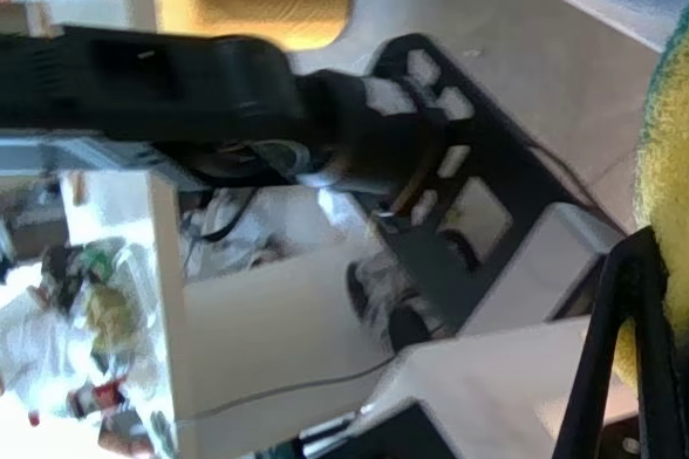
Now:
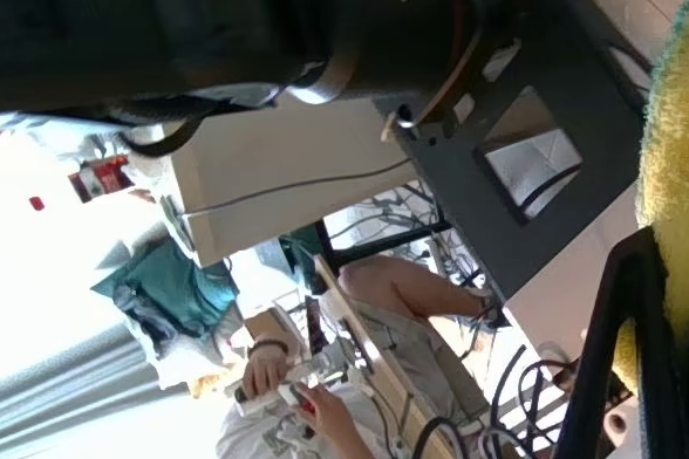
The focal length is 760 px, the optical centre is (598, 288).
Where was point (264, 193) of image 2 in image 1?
[250, 400]
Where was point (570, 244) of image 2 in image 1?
[503, 275]
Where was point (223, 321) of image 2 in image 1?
out of view
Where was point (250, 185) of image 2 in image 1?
[237, 396]
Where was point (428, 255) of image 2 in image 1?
out of view
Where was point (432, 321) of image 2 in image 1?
out of view
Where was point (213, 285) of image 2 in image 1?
out of view
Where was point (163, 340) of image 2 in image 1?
out of view
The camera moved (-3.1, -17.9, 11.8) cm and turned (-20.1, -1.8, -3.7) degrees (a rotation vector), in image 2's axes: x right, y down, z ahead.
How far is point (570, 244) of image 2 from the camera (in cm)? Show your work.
Match in image 1: (503, 275)
Lens distortion: small
With the camera's turn undone = (503, 275) rotated by (20.1, 1.8, 3.7) degrees = (532, -10)
Shift in y = -10 − 244 = -254 px
Pixels from centre = -10 − 288 = -298 px
Depth = (focal length × move down − pixels from centre × move ahead) / shift = (760 × (-17.9) − (-298) × 11.8) / (-254) = (-13604 − (-3516.4)) / (-254) = -10087.6 / (-254) = 39.7 cm
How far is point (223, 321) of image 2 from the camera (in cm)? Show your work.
Match in image 1: out of view, so can't triangulate
Depth ≈ 381.6 cm
